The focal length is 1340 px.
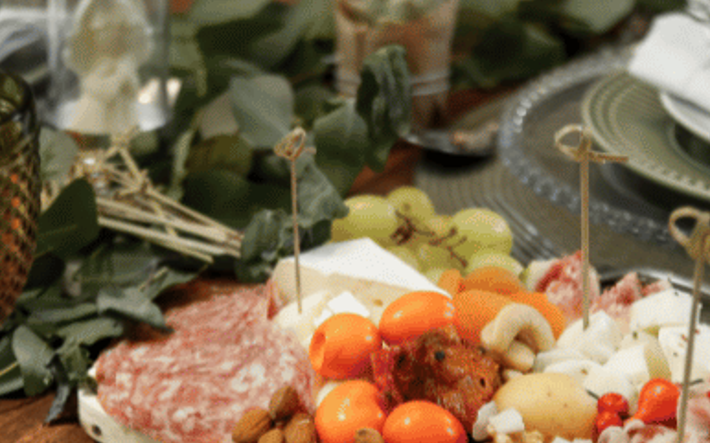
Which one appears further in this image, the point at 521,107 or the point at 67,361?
the point at 521,107

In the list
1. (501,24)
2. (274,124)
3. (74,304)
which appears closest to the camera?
(74,304)

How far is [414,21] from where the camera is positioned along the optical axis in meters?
1.16

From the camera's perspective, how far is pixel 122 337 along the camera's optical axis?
852 millimetres

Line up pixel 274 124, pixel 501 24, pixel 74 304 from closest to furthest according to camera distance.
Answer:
pixel 74 304
pixel 274 124
pixel 501 24

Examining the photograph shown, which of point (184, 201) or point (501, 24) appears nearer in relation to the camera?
point (184, 201)

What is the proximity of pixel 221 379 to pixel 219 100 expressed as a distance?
42 cm

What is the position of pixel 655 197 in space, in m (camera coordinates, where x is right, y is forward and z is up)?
(0.23, 1.00, 0.02)

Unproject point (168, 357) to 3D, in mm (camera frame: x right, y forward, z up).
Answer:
(-109, 794, -80)

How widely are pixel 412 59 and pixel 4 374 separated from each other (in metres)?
0.48

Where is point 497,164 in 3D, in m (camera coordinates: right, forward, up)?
(0.12, 1.12, 0.05)

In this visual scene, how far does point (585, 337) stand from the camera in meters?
0.75

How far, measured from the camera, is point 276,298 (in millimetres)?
850

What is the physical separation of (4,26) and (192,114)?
0.59 ft

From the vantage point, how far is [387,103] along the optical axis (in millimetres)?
1039

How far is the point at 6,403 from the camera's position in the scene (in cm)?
82

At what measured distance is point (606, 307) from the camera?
80cm

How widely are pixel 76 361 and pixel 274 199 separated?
0.24 metres

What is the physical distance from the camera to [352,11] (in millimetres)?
1193

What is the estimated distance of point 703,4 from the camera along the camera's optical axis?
1.13m

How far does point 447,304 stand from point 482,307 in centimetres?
2

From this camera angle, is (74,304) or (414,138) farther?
(414,138)

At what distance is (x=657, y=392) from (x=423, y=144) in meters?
0.47
